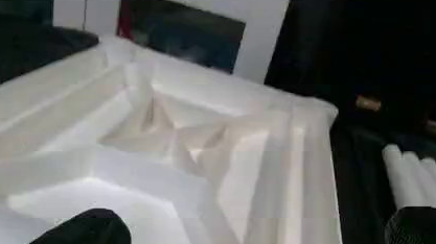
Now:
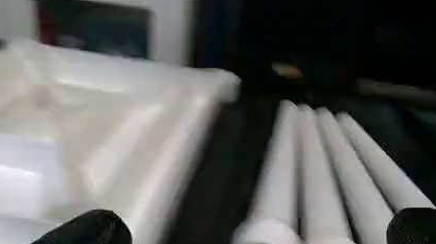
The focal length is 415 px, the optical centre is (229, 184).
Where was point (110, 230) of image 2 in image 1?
on the gripper
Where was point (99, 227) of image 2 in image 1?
on the gripper
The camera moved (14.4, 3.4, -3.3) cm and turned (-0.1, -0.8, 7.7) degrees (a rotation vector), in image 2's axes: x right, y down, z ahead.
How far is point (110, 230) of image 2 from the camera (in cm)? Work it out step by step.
Match in image 1: it moves with the camera, so can't triangulate
Estimated depth ≈ 8.9 cm
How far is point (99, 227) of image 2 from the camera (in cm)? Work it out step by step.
Match in image 1: it moves with the camera, so can't triangulate
Estimated depth ≈ 8.7 cm
